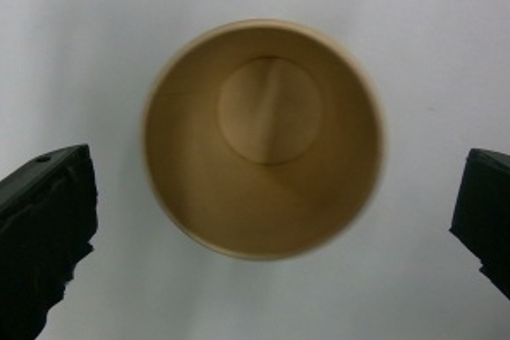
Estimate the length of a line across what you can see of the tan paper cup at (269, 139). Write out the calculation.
Actual span ~ 7.1 cm
Endpoints: (143, 139), (381, 139)
Apparent span = 381 - 143 = 238 px
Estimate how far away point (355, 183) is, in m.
0.121
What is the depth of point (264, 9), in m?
0.180
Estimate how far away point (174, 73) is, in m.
0.114
